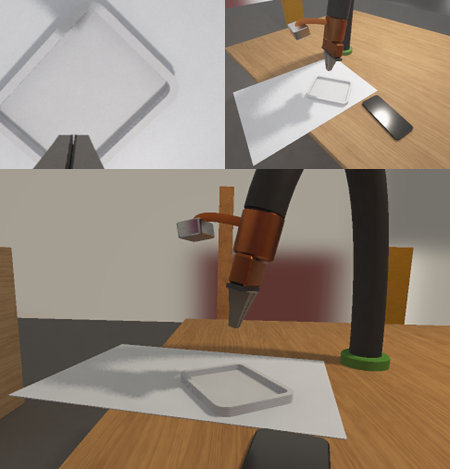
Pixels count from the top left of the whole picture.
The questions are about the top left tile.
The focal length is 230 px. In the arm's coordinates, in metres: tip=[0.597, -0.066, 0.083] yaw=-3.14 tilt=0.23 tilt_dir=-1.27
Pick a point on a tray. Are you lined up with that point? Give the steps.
Tray: at (84, 87)
Going straight down, the gripper lands at: (87, 95)
Offset right in the image ≈ -0.004 m
Offset up in the image ≈ 0.008 m
Image right, in the arm's axes = (cos(yaw), sin(yaw)) = (cos(-3.14), sin(-3.14)) = (-1.000, -0.002)
Image up, in the arm's axes = (-sin(yaw), cos(yaw)) = (0.002, -1.000)
Move = offset right × image right + offset up × image up = -0.004 × (-1.000, -0.002) + 0.008 × (0.002, -1.000) = (0.004, -0.008) m
Target = tip + move = (0.597, -0.066) + (0.004, -0.008) = (0.601, -0.074) m
Length of the move = √(0.004² + (-0.008)²) = 0.009 m
Lined up (within 0.02 m)? 0.009 < 0.02, so yes
